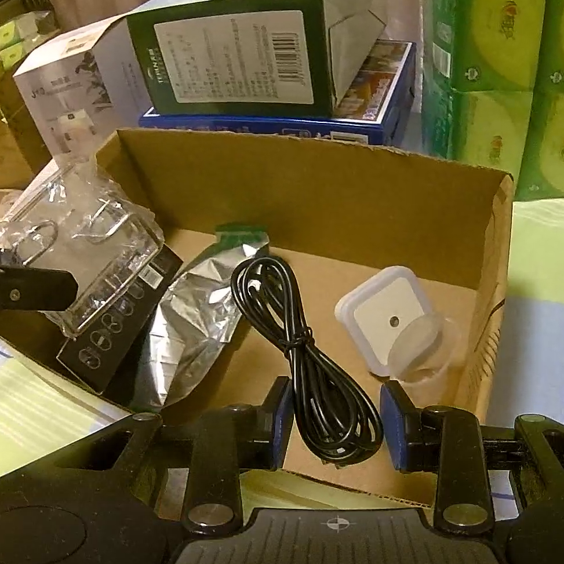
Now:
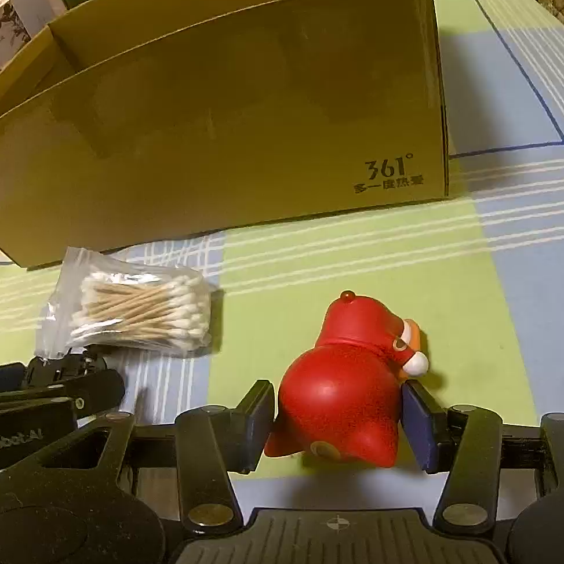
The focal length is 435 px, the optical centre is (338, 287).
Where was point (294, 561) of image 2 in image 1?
on the gripper
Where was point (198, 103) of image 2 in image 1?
hidden
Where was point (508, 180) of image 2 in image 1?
hidden
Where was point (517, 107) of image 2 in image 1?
hidden
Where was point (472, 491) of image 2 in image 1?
on the gripper
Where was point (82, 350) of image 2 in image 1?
hidden
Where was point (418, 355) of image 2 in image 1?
out of view
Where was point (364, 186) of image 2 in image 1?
hidden
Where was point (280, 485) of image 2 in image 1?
out of view
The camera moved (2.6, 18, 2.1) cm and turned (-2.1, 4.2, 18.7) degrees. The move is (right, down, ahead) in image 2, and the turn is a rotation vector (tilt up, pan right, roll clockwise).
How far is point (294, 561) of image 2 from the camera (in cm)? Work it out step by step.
Match in image 1: it moves with the camera, so can't triangulate
Estimated depth ≈ 4.9 cm
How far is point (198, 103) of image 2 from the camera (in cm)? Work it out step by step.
Match in image 1: hidden, so can't triangulate
Estimated depth ≈ 17.7 cm
